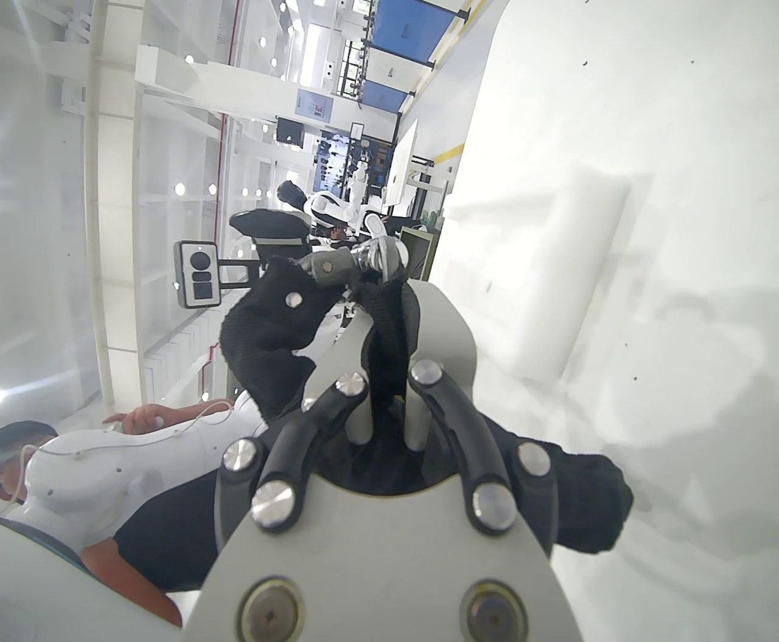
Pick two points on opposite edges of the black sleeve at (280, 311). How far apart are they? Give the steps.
Physical size ≈ 5.3 cm
Opposite edges: (249, 393), (299, 266)
Apparent size = √((299 - 249)² + (393 - 266)²) = 136 px
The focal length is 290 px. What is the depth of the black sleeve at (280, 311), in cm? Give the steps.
Distance from the camera = focal length · physical size / apparent size = 290 · 5.3 / 136 = 11.3 cm
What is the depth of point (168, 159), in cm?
433.9
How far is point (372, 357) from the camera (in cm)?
11.7
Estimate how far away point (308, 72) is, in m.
5.504
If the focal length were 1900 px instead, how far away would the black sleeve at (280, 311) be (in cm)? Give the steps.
Distance from the camera = focal length · physical size / apparent size = 1900 · 5.3 / 136 = 74.0 cm
